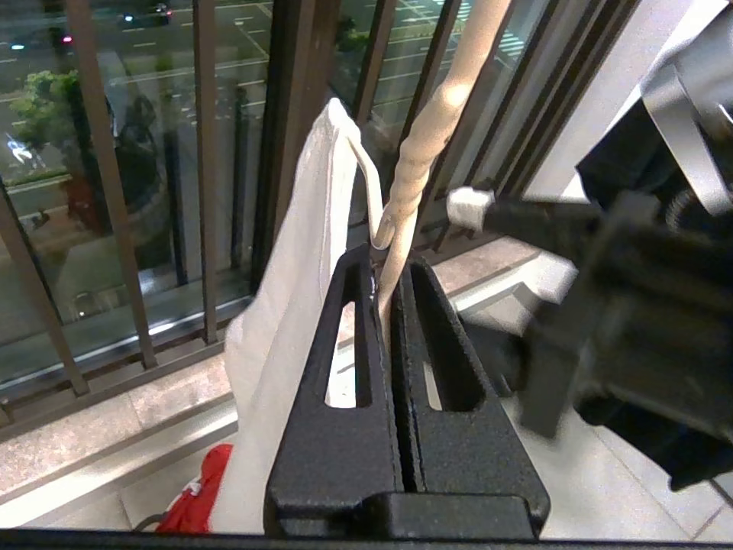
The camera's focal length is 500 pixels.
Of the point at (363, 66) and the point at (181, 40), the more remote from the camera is the point at (363, 66).
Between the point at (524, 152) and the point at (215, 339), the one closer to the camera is the point at (215, 339).
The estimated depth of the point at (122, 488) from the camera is 0.977 metres.
